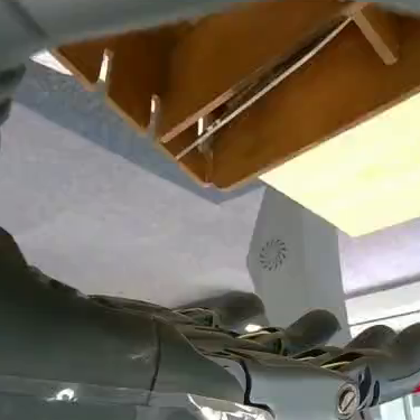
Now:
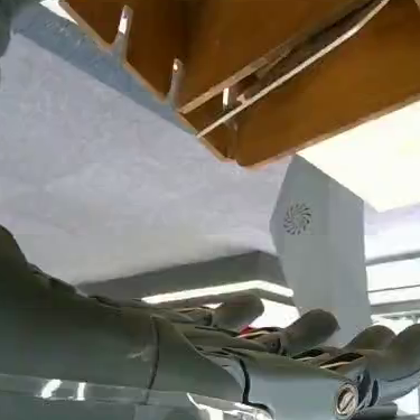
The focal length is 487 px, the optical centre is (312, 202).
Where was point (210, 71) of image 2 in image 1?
[184, 103]
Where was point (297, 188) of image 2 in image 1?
[270, 225]
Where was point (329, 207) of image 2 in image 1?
[304, 241]
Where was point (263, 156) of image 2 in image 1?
[239, 176]
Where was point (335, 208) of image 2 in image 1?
[310, 242]
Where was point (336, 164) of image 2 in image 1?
[305, 190]
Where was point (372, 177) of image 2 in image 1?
[343, 204]
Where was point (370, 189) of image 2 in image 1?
[341, 215]
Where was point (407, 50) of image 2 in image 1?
[359, 75]
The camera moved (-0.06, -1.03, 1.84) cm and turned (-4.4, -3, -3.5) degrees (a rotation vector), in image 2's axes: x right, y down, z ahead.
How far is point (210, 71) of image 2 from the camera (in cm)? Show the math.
In image 1: (184, 103)
Lens distortion: small
Without the rotation = (184, 103) rotated by (4.4, 3, 3.5) degrees = (216, 58)
Shift in y = 58 - 71 = -13 px
Pixels from centre = 58 - 202 = -144 px
Depth = (focal length · move down - pixels from centre · move ahead) / shift = (487 · (-1.03) - (-144) · 1.84) / (-13) = (-501.61 - (-264.96)) / (-13) = -236.65 / (-13) = 18.2 cm
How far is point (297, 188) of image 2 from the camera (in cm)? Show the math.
In image 1: (270, 225)
Lens distortion: small
Without the rotation = (270, 225) rotated by (4.4, 3, 3.5) degrees = (295, 186)
Shift in x = 295 - 297 = -2 px, too small to triangulate
Depth ≈ 143.0 cm
